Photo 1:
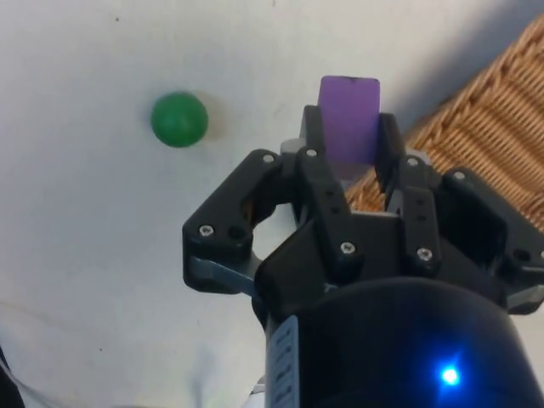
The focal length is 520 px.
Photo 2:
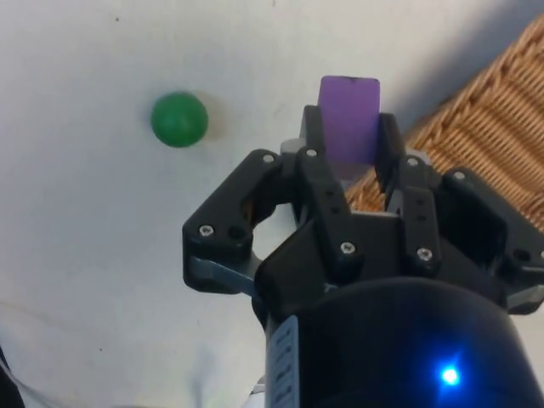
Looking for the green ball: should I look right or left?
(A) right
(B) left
B
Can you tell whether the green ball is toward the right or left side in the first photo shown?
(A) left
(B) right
A
